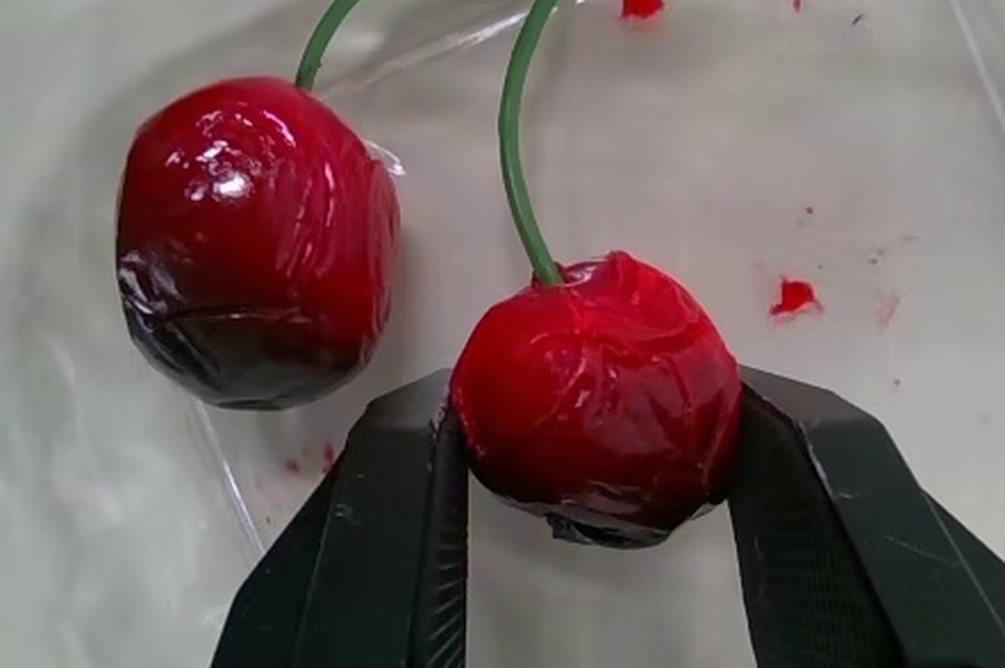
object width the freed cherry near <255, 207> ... 2.7 centimetres
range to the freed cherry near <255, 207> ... 8.3 centimetres
